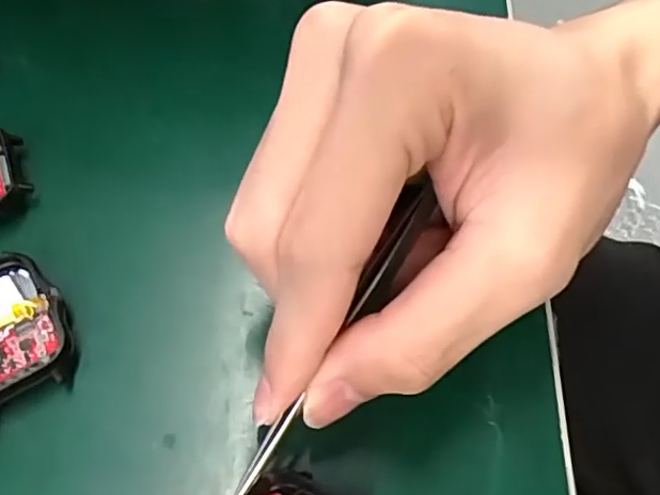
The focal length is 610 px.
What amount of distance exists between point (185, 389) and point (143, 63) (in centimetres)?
15.7

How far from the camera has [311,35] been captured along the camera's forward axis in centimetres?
14.8

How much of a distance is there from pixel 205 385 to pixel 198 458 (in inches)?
0.82

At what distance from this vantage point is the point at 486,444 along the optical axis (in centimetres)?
17.4

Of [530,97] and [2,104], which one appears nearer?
[530,97]

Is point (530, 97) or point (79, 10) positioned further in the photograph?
point (79, 10)

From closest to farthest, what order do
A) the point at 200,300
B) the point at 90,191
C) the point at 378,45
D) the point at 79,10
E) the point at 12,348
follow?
the point at 378,45 < the point at 12,348 < the point at 200,300 < the point at 90,191 < the point at 79,10

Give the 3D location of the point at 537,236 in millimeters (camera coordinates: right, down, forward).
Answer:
(47, -2, 142)

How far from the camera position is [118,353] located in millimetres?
183

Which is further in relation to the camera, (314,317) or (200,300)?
(200,300)

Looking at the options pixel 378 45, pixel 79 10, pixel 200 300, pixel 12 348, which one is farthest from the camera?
pixel 79 10

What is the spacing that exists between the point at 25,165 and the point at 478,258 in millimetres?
165

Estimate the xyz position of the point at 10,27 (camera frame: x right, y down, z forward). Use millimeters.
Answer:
(-138, -95, 258)

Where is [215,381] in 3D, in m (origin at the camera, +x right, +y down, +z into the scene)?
(-0.034, 0.040, 0.179)

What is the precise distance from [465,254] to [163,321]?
0.324ft

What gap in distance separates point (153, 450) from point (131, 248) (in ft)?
0.240

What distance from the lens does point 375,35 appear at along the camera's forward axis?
0.422 ft

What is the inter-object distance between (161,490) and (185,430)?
0.017m

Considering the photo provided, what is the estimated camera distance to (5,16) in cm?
25.9

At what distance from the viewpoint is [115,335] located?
0.186 meters

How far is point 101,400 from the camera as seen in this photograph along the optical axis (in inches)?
6.83

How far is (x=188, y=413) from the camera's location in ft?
0.570

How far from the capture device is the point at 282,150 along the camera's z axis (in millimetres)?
145
